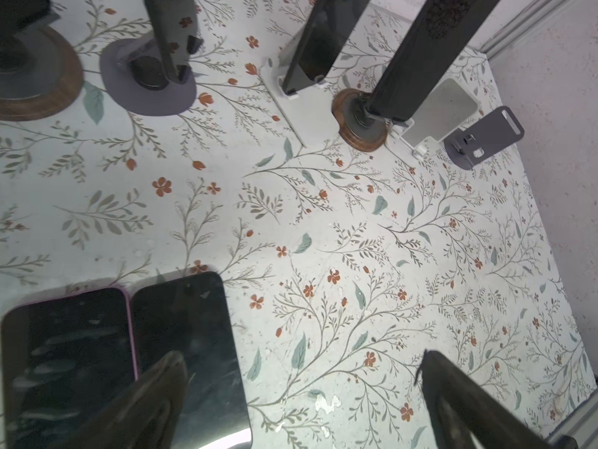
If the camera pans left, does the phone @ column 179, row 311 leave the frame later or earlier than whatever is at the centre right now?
Later
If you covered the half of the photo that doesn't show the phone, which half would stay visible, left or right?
Left
